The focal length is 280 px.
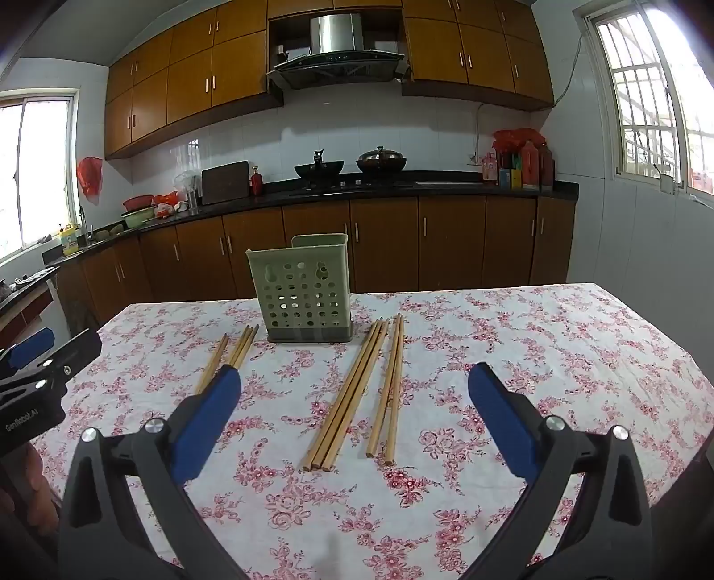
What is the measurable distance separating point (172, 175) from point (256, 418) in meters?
2.453

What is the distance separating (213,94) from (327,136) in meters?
0.905

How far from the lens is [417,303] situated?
48.4cm

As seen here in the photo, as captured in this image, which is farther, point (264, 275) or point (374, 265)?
point (374, 265)

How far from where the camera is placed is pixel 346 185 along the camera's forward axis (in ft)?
5.209

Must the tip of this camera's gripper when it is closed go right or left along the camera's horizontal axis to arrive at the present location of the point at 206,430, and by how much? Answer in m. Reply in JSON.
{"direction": "left", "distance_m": 0.053}

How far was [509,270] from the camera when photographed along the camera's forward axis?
156.4cm

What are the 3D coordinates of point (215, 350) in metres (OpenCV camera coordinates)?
(-0.217, 0.091, 0.377)

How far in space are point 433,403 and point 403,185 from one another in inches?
58.05

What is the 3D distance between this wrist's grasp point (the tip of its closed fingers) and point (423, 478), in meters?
0.145

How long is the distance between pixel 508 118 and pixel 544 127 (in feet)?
1.022

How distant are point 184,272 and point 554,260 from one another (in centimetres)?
252.2

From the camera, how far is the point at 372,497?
0.575 feet

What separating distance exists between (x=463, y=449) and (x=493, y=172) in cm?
206.5

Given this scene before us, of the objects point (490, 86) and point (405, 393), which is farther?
point (490, 86)

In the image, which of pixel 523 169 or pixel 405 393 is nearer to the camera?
pixel 405 393

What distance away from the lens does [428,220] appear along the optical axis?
57.47 inches

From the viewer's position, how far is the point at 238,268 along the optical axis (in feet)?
5.148

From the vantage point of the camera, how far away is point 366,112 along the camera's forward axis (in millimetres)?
1691

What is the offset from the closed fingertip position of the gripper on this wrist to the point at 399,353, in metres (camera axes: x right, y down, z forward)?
(0.056, 0.044, 0.220)

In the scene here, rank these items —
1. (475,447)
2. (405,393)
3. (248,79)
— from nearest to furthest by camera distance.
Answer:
(475,447) → (405,393) → (248,79)

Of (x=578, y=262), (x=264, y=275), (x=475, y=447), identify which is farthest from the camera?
(x=578, y=262)

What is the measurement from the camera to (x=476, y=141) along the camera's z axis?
5.713ft

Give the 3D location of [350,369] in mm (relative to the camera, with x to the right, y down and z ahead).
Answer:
(-7, 98, 332)

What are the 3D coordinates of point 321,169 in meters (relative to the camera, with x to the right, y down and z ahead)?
(-0.200, -0.717, 1.494)

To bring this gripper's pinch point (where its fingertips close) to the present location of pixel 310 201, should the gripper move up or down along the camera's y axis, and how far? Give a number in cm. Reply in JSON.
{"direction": "up", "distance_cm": 52.5}

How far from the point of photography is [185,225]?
1450mm
